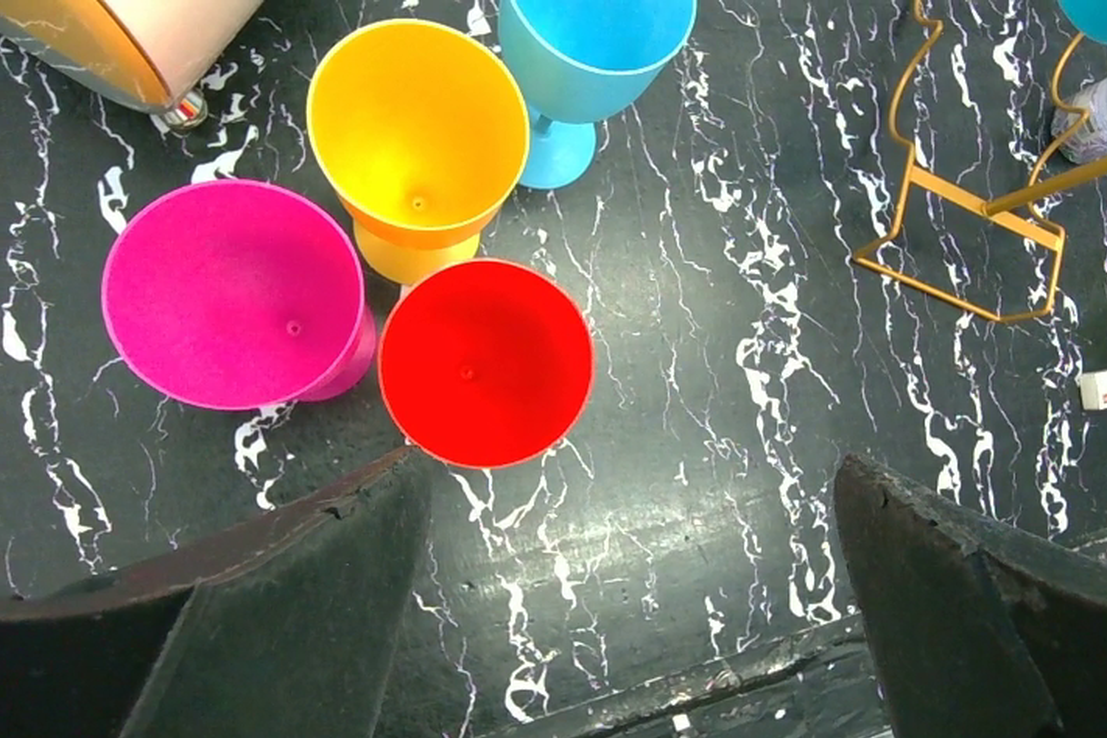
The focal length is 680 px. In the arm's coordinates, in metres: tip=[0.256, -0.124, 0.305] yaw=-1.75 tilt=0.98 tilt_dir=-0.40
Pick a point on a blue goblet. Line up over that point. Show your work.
Blue goblet: pixel (637, 30)
Spot straight below the gripper: (533, 444)
Error right in the image ≈ 0.053 m
Error up in the image ≈ 0.202 m
Image right, in the arm's axes = (cos(yaw), sin(yaw)) = (cos(-1.75), sin(-1.75)) = (-0.178, -0.984)
Image up, in the arm's axes = (-sin(yaw), cos(yaw)) = (0.984, -0.178)
Move = error right × image right + error up × image up = 0.053 × (-0.178, -0.984) + 0.202 × (0.984, -0.178) = (0.189, -0.088) m
Goal = tip + move = (0.256, -0.124) + (0.189, -0.088) = (0.445, -0.212) m
Length of the move = √(0.189² + (-0.088)²) = 0.208 m
Lined up before the move (within 0.02 m)? 0.208 ≥ 0.02, so no
